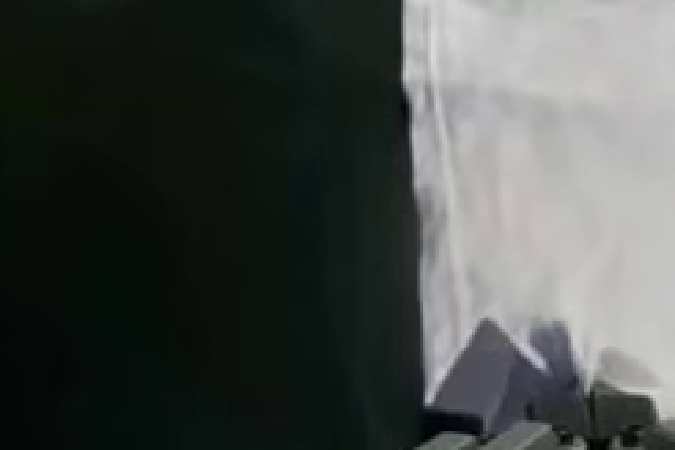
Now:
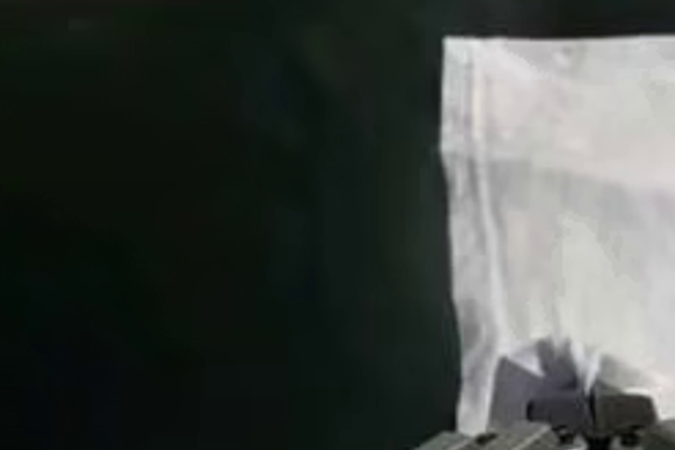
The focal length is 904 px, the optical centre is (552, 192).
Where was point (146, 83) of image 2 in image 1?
[150, 37]
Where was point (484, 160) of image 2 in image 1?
[438, 85]
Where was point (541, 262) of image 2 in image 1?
[487, 160]
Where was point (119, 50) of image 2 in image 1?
[124, 11]
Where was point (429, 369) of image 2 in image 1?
[398, 240]
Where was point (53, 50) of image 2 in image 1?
[66, 13]
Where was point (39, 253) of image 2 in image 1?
[76, 172]
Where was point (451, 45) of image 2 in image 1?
out of view
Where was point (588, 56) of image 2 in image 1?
out of view
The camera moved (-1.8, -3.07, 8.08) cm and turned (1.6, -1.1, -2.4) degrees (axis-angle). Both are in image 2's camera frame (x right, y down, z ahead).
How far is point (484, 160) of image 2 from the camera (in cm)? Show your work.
Match in image 1: (438, 85)
Lens distortion: small
With the camera's turn undone = (438, 85) rotated by (-1.6, 1.1, 2.4) degrees = (460, 106)
Parallax in y = 106 - 160 = -54 px
Pixels from centre = 106 - 192 = -86 px
Depth = (focal length * move down - pixels from centre * move ahead) / parallax = (904 * (-3.07) - (-86) * 8.08) / (-54) = (-2775.28 - (-694.88)) / (-54) = -2080.4 / (-54) = 38.5 cm
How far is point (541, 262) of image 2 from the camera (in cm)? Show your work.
Match in image 1: (487, 160)
Lens distortion: small
With the camera's turn undone = (487, 160) rotated by (-1.6, 1.1, 2.4) degrees = (505, 183)
Parallax in y = 183 - 262 = -79 px
Pixels from centre = 183 - 192 = -9 px
Depth = (focal length * move down - pixels from centre * move ahead) / parallax = (904 * (-3.07) - (-9) * 8.08) / (-79) = (-2775.28 - (-72.72)) / (-79) = -2702.56 / (-79) = 34.2 cm
